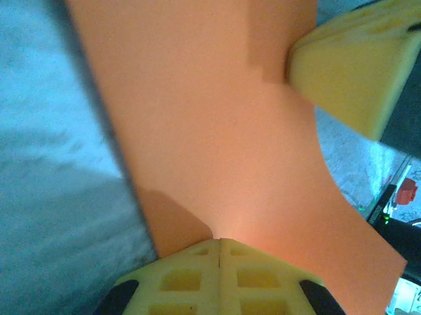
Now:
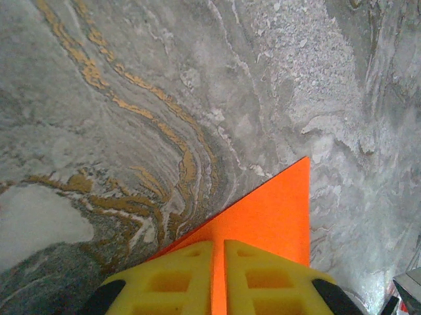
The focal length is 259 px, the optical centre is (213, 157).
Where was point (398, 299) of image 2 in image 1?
[396, 186]
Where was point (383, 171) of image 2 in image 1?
out of view
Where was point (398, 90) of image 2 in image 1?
out of view
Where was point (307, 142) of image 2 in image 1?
out of view
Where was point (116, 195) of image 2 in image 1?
moved
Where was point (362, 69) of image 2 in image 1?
out of view
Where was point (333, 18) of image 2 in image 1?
out of view
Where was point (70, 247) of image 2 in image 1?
moved
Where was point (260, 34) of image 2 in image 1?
out of view
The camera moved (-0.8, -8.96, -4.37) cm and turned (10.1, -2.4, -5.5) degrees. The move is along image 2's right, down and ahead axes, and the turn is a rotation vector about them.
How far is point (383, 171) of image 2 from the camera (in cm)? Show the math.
Match in image 1: out of view, so can't triangulate
Depth by eye ≈ 23.7 cm
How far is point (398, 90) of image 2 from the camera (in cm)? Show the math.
Match in image 1: out of view, so can't triangulate
Depth by eye ≈ 22.2 cm
